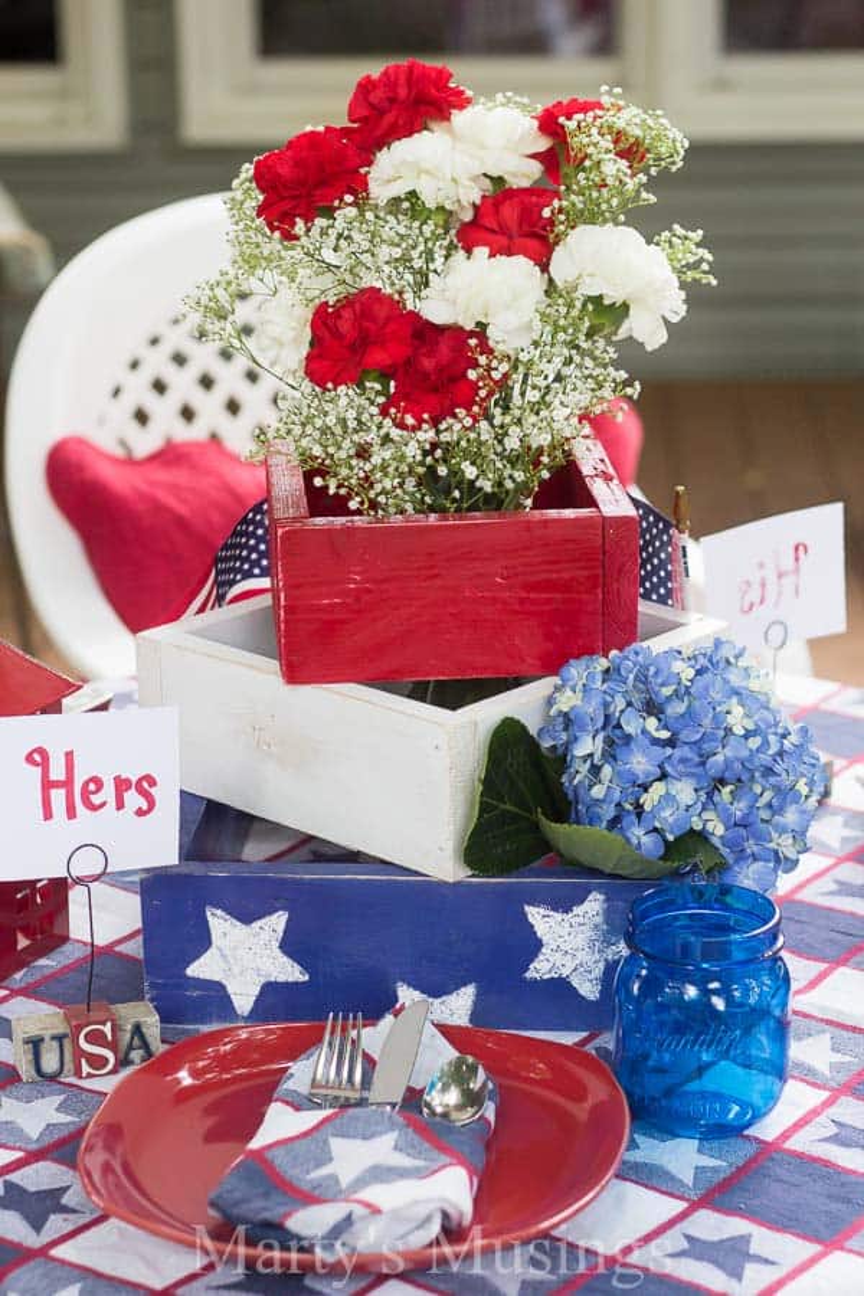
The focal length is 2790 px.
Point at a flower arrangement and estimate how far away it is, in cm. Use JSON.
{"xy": [447, 284], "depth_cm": 146.5}
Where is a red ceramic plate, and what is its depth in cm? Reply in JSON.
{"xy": [238, 1085], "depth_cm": 139.9}
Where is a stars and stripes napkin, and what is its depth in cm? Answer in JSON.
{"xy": [357, 1165], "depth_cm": 128.7}
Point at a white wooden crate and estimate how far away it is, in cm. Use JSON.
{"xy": [336, 736], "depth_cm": 151.6}
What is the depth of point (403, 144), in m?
1.458
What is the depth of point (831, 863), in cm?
168.2
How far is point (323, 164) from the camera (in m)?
1.468
